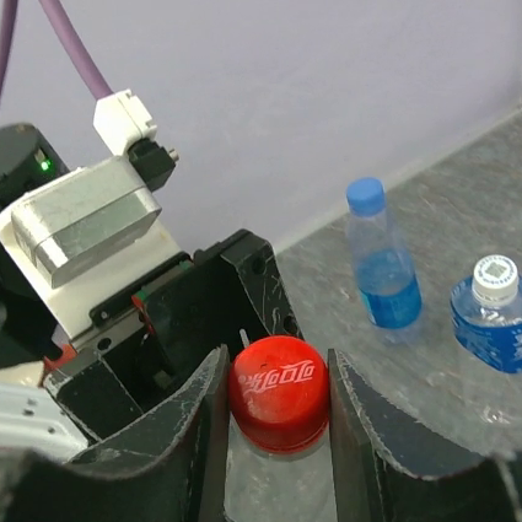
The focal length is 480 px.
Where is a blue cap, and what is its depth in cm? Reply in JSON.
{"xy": [366, 190], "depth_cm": 41.6}
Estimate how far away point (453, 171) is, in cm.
72.3
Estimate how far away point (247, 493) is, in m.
0.178
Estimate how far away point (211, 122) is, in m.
0.636
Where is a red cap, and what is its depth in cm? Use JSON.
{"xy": [279, 381], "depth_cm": 13.0}
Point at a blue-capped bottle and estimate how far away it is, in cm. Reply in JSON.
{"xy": [385, 275], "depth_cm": 47.3}
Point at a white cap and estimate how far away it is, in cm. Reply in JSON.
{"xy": [494, 276], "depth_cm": 33.9}
